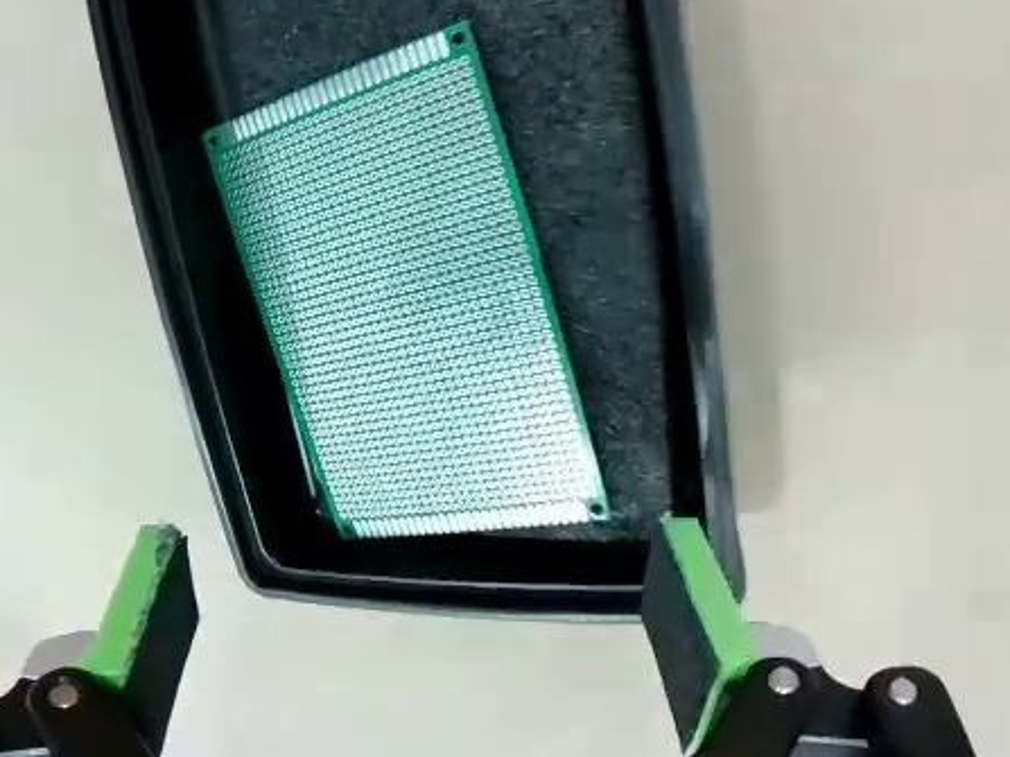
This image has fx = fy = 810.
From this vantage point, how far off is the black tray?

Approximately 198 millimeters

Sanity check: how long is the ribbed green PCB really?

Approximately 120 millimeters

